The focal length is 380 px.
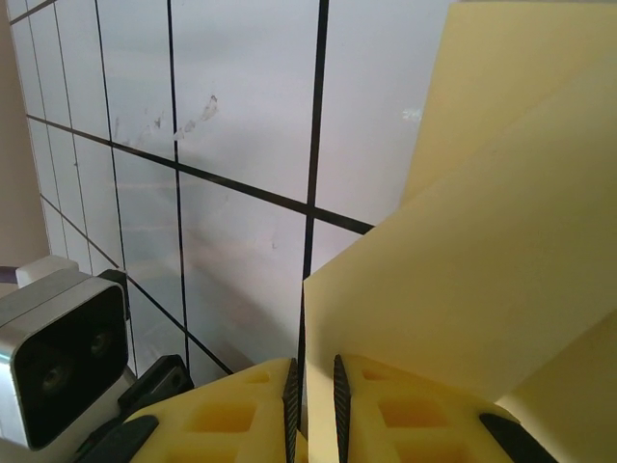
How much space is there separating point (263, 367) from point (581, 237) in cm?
6.6

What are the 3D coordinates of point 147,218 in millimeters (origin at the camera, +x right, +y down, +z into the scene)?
(-102, -11, 241)

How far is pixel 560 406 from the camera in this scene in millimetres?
76

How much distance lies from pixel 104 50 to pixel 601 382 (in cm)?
29.1

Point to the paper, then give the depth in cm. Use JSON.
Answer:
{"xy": [481, 280], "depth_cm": 7.3}

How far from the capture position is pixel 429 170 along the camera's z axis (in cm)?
9.6

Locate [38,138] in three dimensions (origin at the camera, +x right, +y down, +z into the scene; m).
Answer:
(-0.323, -0.116, 0.450)

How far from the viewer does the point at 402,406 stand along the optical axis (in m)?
0.069

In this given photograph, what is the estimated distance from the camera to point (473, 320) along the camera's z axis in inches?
2.94

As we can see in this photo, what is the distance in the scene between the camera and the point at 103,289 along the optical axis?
0.439 feet

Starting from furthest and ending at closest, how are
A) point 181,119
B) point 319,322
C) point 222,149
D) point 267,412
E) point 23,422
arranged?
point 181,119
point 222,149
point 23,422
point 319,322
point 267,412

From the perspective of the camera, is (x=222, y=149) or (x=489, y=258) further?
(x=222, y=149)

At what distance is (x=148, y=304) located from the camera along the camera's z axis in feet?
0.887

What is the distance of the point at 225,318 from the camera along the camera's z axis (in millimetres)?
191

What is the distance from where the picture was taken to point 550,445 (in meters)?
0.081

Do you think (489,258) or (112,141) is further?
(112,141)

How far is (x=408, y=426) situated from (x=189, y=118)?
160 mm

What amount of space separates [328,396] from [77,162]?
0.341 meters
